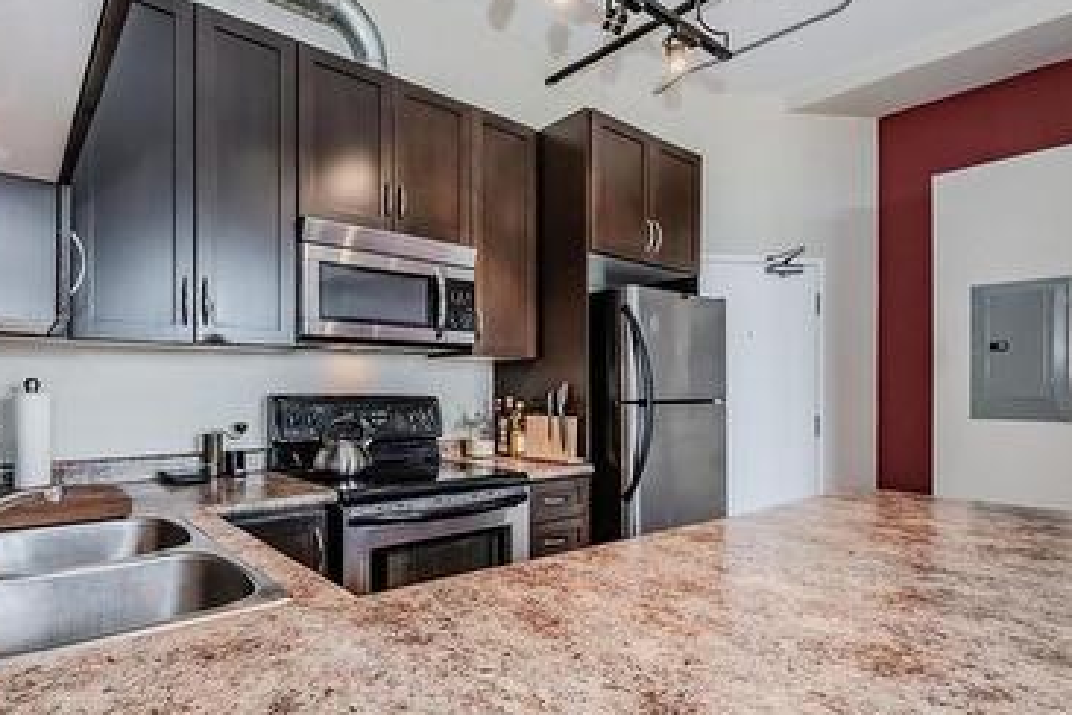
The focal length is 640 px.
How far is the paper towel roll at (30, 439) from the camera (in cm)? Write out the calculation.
Endpoints: (31, 376), (33, 489)
Physical size ≈ 33.3 cm
Size in the image = √((33 − 31)² + (489 − 376)²) = 113 px
Depth = focal length × physical size ÷ size in the image = 640 × 33.3 ÷ 113 = 188.6 cm
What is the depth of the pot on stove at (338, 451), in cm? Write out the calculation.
Endpoints: (349, 415), (348, 479)
Physical size ≈ 24.5 cm
Size in the image = √((349 − 348)² + (479 − 415)²) = 64 px
Depth = focal length × physical size ÷ size in the image = 640 × 24.5 ÷ 64 = 245.0 cm
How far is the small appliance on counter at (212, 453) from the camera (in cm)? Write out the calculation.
Endpoints: (156, 476), (249, 459)
Physical size ≈ 35.4 cm
Size in the image = √((249 − 156)² + (476 − 459)²) = 95 px
Depth = focal length × physical size ÷ size in the image = 640 × 35.4 ÷ 95 = 238.5 cm
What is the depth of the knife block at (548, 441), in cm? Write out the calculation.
Endpoints: (524, 438), (578, 438)
Physical size ≈ 25.0 cm
Size in the image = 578 − 524 = 54 px
Depth = focal length × physical size ÷ size in the image = 640 × 25.0 ÷ 54 = 296.3 cm
